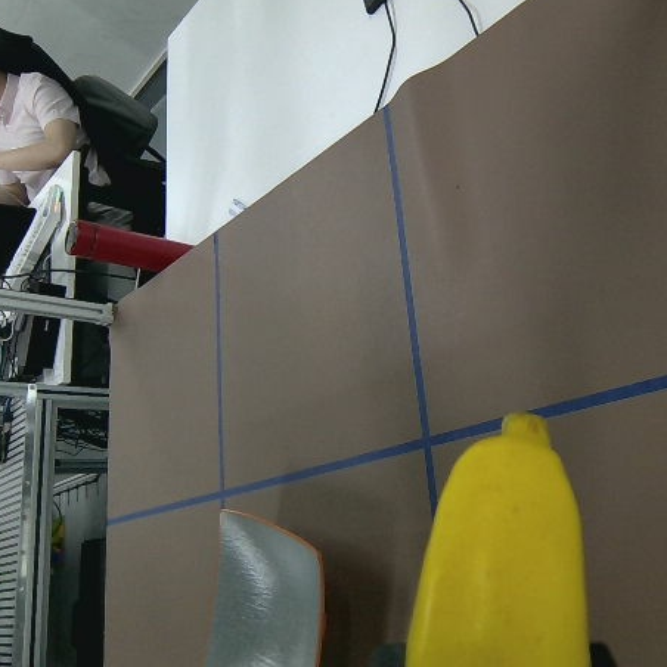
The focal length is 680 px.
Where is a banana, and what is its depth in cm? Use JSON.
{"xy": [500, 601], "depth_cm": 13.3}
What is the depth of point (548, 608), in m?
0.135
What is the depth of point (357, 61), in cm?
105.3
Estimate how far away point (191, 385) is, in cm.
105.5
